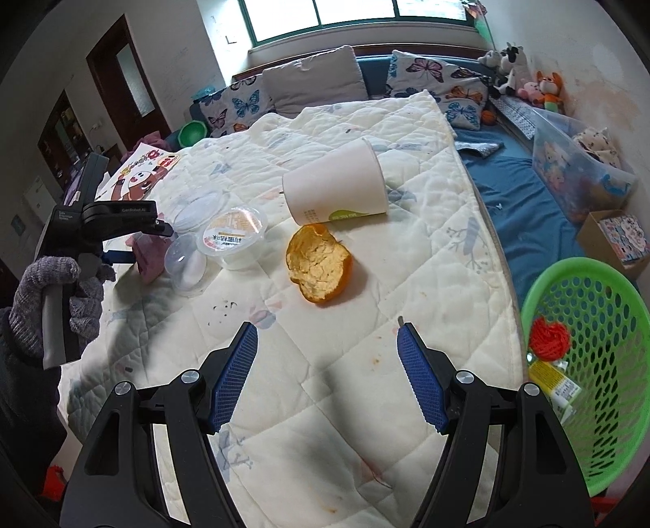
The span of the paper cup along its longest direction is 3in.
